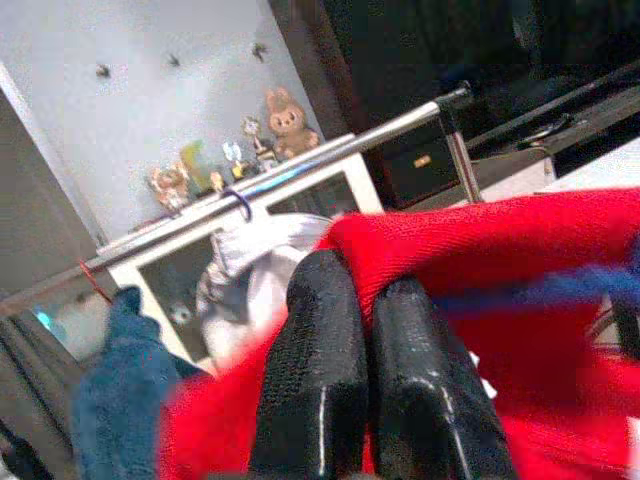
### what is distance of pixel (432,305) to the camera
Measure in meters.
0.070

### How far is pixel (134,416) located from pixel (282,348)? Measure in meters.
0.408

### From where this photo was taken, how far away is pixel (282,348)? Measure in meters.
0.065

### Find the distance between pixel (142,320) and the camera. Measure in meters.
0.473

